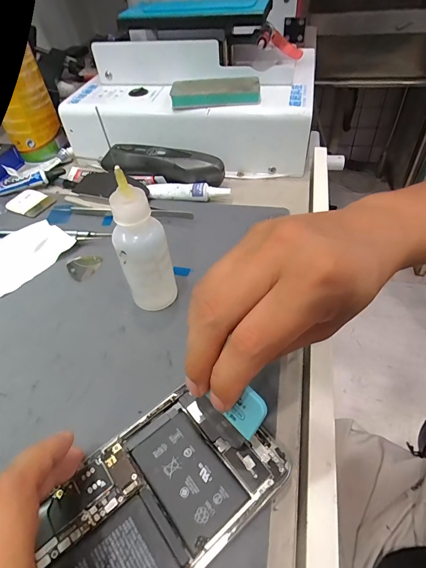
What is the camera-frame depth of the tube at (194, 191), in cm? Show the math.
Edge pixels: (149, 192), (230, 192)
Actual size across the line of sight: about 8.5 cm
Size in the image = 230 - 149 = 81 px
Focal length: about 330 px
Depth = focal length * actual size / size in the image = 330 * 8.5 / 81 = 34.6 cm
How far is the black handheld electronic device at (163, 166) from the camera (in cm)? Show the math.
Edge pixels: (102, 158), (224, 172)
Actual size across the line of sight: about 13.7 cm
Size in the image = sqrt((224 - 102)^2 + (172 - 158)^2) = 123 px
Depth = focal length * actual size / size in the image = 330 * 13.7 / 123 = 36.8 cm
